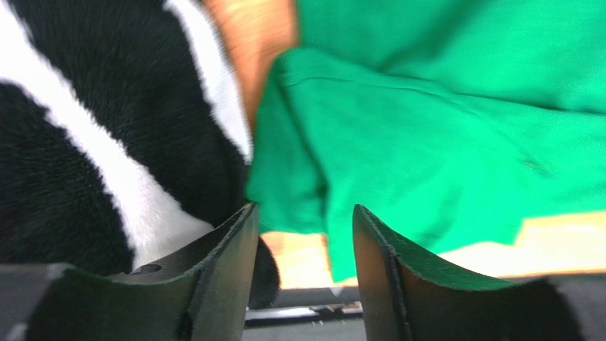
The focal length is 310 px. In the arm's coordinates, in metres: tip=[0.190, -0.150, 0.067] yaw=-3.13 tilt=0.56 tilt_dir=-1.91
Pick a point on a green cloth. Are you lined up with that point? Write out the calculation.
Green cloth: at (432, 119)
Where the gripper would land: (287, 170)
Offset right in the image: about 0.100 m
Offset up in the image: about 0.032 m
Image right, in the arm's axes = (cos(yaw), sin(yaw)) = (cos(-3.13), sin(-3.13)) = (-1.000, -0.012)
Image up, in the arm's axes = (-sin(yaw), cos(yaw)) = (0.012, -1.000)
Move = offset right * image right + offset up * image up = 0.100 * (-1.000, -0.012) + 0.032 * (0.012, -1.000) = (-0.100, -0.033) m
New position = tip + move = (0.190, -0.150) + (-0.100, -0.033) = (0.090, -0.183) m
Distance to move = sqrt((-0.100)^2 + (-0.033)^2) = 0.105 m
Lined up (within 0.02 m)? 0.105 >= 0.02, so no
